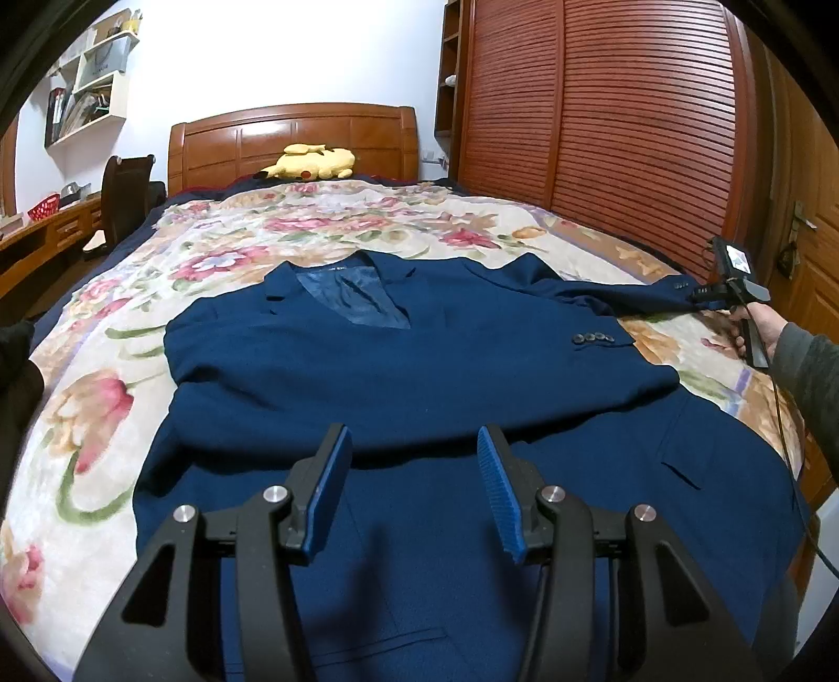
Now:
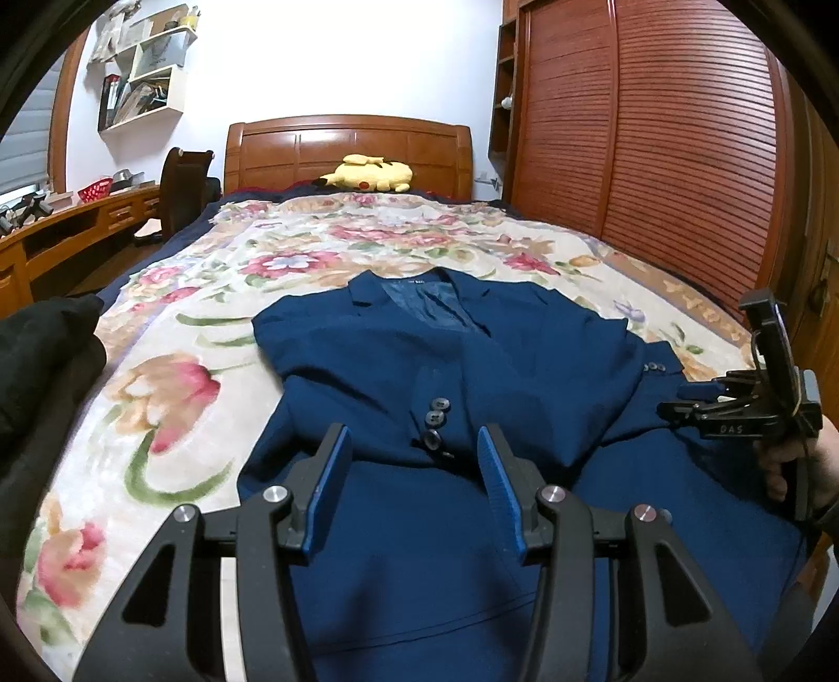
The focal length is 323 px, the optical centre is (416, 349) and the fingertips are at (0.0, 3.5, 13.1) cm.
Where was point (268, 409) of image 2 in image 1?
[161, 420]
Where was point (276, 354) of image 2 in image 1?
[176, 363]
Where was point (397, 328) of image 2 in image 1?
[307, 321]
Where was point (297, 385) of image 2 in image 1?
[187, 392]
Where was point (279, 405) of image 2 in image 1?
[166, 416]
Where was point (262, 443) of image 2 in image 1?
[150, 457]
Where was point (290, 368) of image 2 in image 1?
[185, 375]
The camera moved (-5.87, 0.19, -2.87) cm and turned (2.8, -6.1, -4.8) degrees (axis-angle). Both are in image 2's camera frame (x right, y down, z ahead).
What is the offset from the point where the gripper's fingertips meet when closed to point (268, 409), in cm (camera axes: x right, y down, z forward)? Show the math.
Match in image 1: (161, 420)
Lens distortion: too large to triangulate
Estimated depth ≈ 25.1 cm
Right of the camera ≈ -12.6 cm
Down from the camera ≈ 5.1 cm
From the fingertips = (right, down, depth) - fingertips = (-12.6, 5.1, 25.1) - (0.0, 3.5, 13.1) = (-12.6, 1.6, 12.0) cm
If I closed now, would that point be between the fingertips? no
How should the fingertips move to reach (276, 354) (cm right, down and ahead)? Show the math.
Match in image 1: (176, 363)
Lens distortion: too large to triangulate
Estimated depth ≈ 26.4 cm
Right of the camera ≈ -12.3 cm
Down from the camera ≈ 0.5 cm
From the fingertips = (right, down, depth) - fingertips = (-12.3, 0.5, 26.4) - (0.0, 3.5, 13.1) = (-12.3, -3.0, 13.3) cm
If I closed now, would that point be between the fingertips? no
